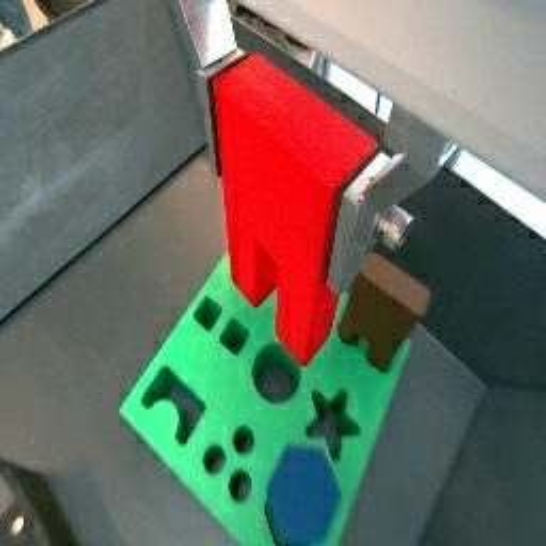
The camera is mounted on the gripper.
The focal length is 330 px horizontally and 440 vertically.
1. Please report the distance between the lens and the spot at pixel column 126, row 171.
~0.503m
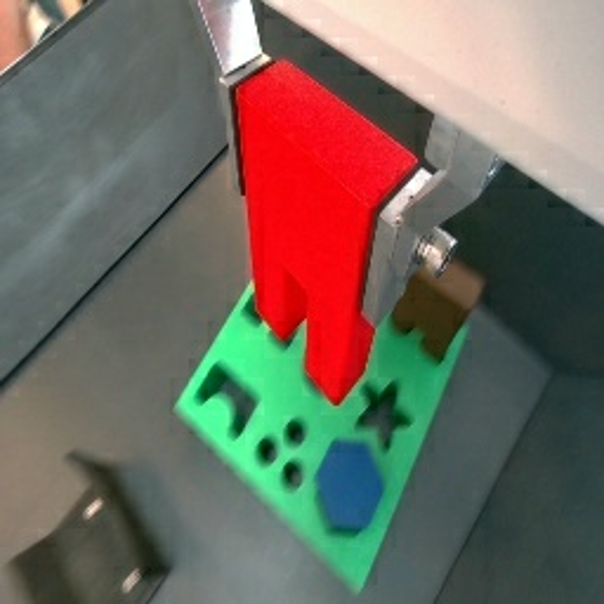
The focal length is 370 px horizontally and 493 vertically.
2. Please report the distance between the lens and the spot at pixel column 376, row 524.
~0.343m
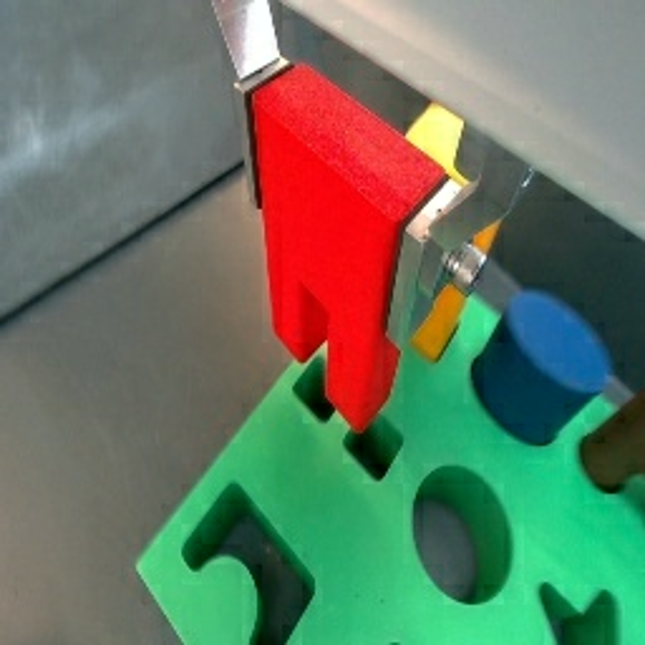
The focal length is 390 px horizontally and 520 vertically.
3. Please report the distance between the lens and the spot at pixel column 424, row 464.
~0.220m
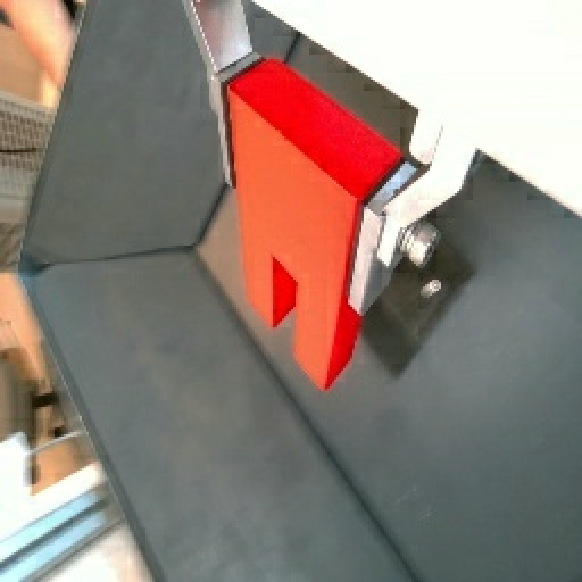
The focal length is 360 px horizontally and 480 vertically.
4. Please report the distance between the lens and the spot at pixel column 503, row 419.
~0.337m
